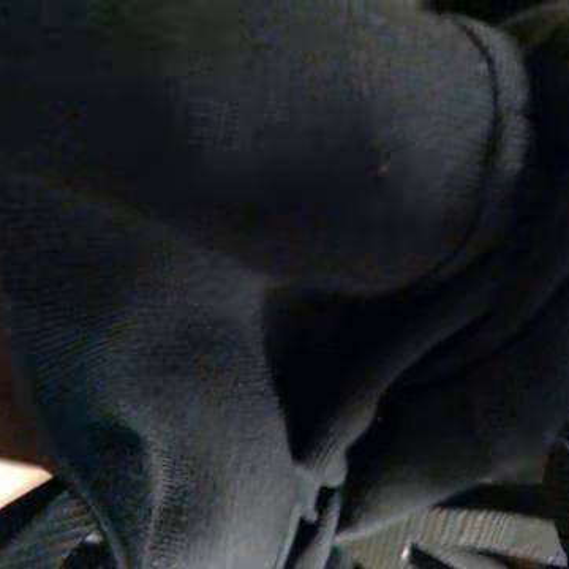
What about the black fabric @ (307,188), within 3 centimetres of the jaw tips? no
